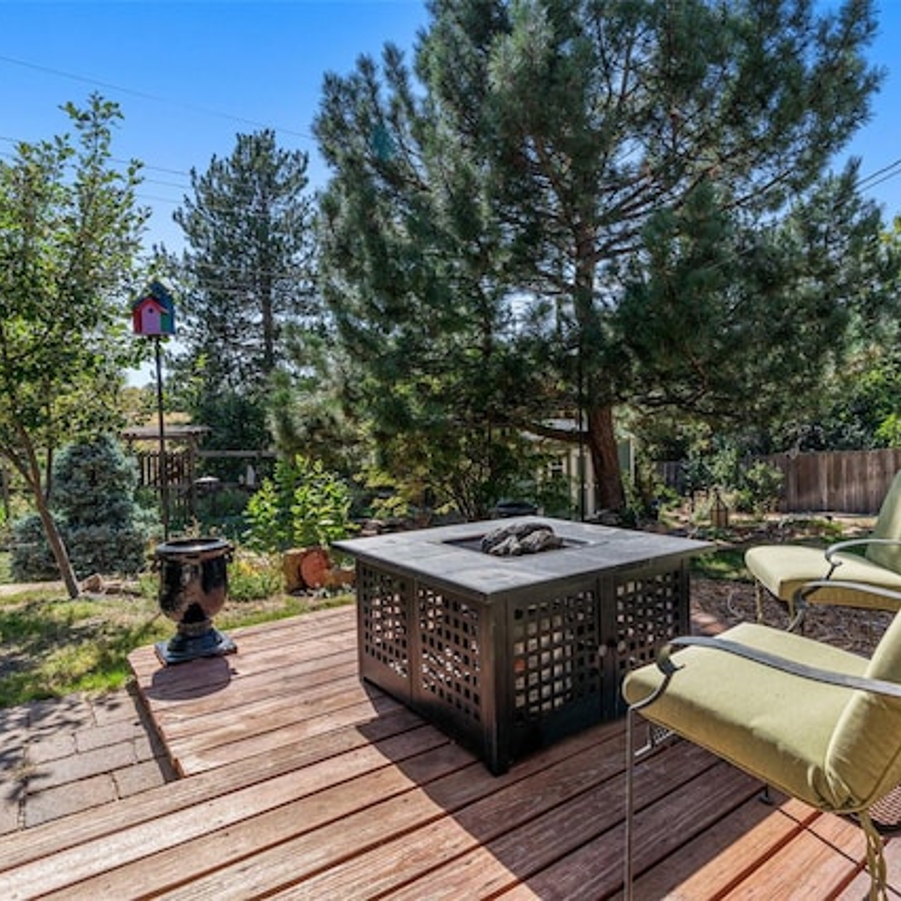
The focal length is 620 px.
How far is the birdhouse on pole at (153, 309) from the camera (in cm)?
389.3
